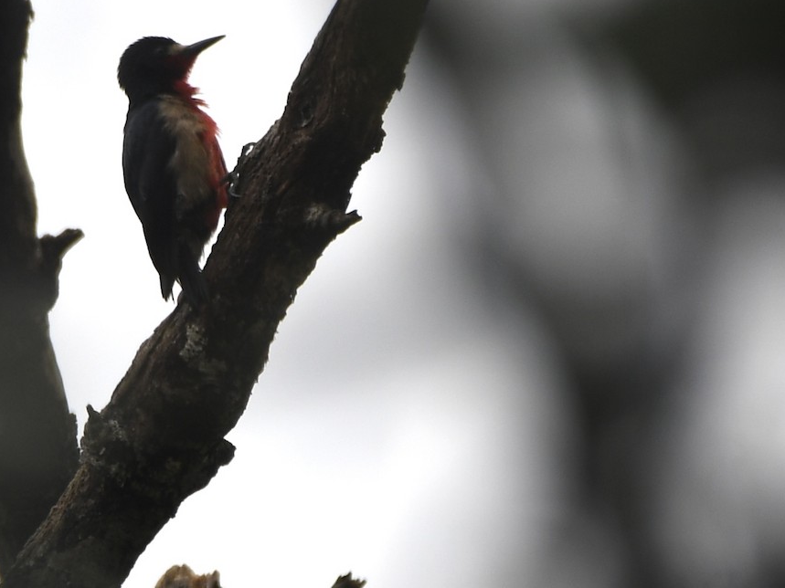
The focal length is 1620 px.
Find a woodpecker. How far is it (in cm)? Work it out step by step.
Pixel: (171, 160)
Endpoints: (157, 37), (190, 302)
Size in pixels = sqrt((190 - 157)^2 + (302 - 37)^2) = 267 px
Actual size: about 18.5 cm
Distance from the camera = focal length * actual size / size in pixels = 1620 * 18.5 / 267 = 112.2 cm
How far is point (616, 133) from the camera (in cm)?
54.7
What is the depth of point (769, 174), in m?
0.544
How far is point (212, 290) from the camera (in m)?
0.823
